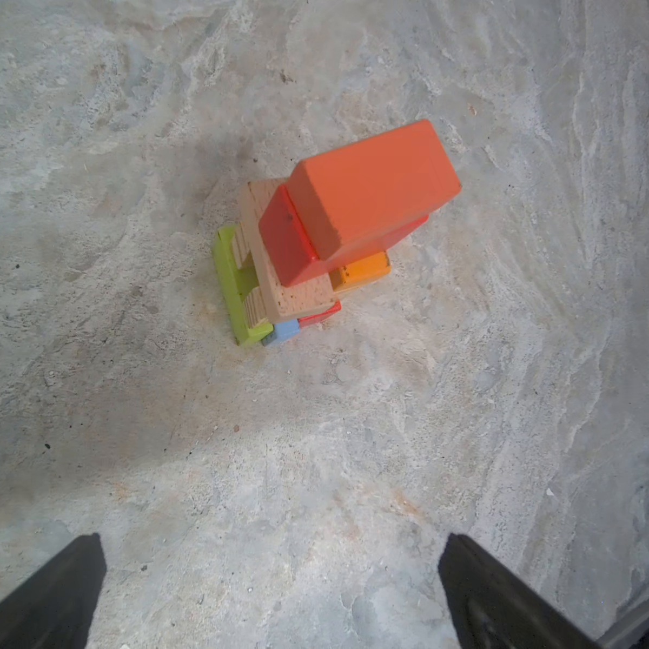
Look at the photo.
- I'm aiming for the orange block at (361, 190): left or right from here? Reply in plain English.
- The orange block at (361, 190) is positioned to the gripper's right.
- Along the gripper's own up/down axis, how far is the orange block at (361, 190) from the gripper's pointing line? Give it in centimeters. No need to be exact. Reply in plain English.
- From the hand camera's perspective, the orange block at (361, 190) is offset from the gripper centerline by 8 cm up.
